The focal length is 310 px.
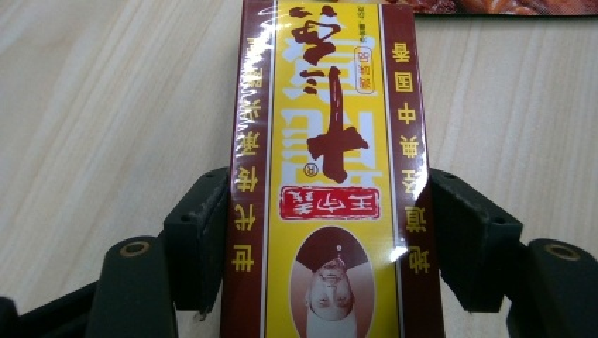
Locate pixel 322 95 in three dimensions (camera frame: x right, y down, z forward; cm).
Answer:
(0.7, -2.0, 8.4)

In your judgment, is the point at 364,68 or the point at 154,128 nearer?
the point at 364,68

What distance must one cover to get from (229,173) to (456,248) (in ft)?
0.192

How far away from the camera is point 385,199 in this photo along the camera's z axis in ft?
0.253

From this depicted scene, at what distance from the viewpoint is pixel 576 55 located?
0.128m

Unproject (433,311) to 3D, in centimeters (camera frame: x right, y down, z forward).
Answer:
(3.2, 3.3, 7.0)

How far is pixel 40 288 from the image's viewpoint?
0.331 ft

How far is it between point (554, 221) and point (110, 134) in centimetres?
16.7

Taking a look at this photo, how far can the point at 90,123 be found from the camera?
0.116 m

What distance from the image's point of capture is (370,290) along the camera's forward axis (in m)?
0.071

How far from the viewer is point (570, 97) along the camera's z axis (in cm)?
12.3

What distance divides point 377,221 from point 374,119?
28 mm

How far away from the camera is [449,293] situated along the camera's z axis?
10.2cm

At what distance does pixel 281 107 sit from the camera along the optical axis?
8.3 cm

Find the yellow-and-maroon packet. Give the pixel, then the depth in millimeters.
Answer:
(332,169), 79 millimeters

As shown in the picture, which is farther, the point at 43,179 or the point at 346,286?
the point at 43,179

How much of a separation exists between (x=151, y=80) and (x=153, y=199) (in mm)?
48
